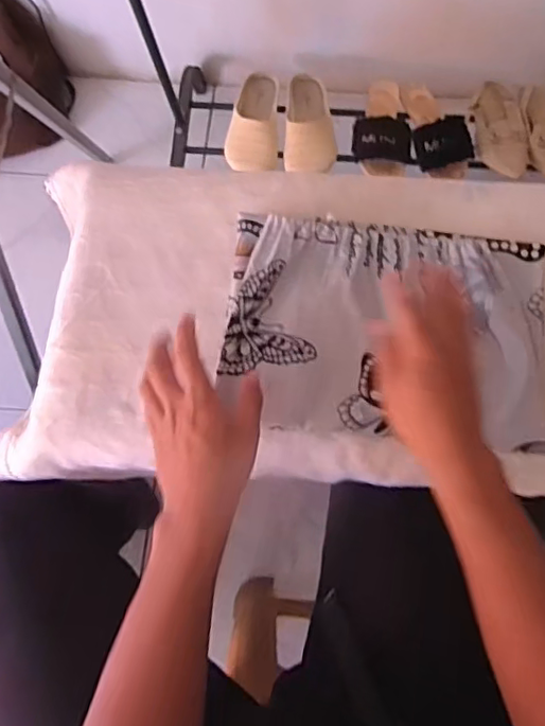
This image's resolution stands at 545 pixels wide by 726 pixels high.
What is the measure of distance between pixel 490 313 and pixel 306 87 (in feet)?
2.529

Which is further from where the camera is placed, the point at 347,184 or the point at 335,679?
the point at 347,184

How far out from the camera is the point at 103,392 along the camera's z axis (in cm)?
62.4

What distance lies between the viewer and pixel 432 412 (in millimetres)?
475

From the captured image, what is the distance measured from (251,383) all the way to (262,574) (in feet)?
2.234

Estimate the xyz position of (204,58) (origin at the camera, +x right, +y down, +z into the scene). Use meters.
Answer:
(-0.152, -0.674, 1.249)

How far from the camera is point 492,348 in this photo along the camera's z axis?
588 millimetres

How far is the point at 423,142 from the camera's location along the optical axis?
1.081 meters

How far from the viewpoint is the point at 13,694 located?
623 millimetres

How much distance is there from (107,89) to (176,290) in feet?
3.317

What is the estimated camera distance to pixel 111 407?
62.2 cm

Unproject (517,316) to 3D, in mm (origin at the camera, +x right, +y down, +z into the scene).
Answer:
(249, -48, 589)

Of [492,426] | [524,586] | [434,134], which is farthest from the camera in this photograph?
[434,134]

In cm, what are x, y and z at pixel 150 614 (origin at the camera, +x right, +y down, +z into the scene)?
(-8.4, 17.1, 45.4)

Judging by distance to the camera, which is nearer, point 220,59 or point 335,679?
point 335,679

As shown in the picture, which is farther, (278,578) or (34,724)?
(278,578)

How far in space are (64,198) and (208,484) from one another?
448 millimetres

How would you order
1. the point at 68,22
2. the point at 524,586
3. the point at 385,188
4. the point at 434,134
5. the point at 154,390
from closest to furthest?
the point at 524,586 < the point at 154,390 < the point at 385,188 < the point at 434,134 < the point at 68,22

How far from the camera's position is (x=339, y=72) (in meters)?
1.249

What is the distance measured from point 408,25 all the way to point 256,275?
0.911 m

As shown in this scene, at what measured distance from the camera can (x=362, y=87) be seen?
1.292 m

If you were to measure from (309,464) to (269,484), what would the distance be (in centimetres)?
52.4

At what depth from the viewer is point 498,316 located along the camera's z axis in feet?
1.927
